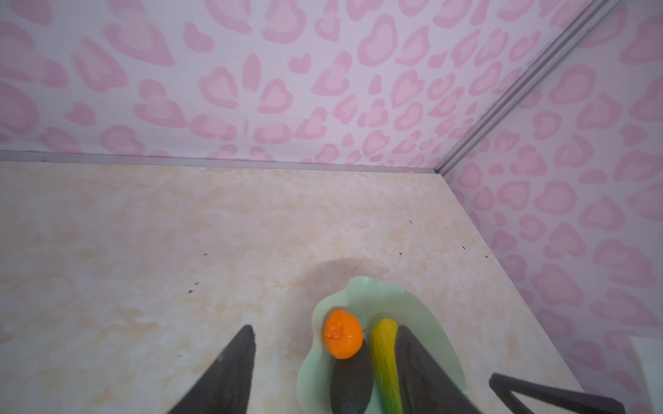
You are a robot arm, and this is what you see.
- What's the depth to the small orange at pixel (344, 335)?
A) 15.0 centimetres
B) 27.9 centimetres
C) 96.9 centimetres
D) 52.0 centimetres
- B) 27.9 centimetres
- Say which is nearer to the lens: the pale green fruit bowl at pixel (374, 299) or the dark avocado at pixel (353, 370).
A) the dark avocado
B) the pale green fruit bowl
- A) the dark avocado
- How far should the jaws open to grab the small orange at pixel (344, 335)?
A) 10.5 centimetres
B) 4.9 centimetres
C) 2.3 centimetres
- B) 4.9 centimetres
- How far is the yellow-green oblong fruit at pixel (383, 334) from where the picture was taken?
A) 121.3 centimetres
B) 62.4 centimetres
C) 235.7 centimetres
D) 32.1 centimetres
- D) 32.1 centimetres
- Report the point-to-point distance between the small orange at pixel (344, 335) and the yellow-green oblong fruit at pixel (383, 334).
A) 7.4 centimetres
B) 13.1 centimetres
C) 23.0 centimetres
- A) 7.4 centimetres
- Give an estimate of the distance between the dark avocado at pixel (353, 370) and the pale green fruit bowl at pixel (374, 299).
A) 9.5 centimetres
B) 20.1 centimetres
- A) 9.5 centimetres
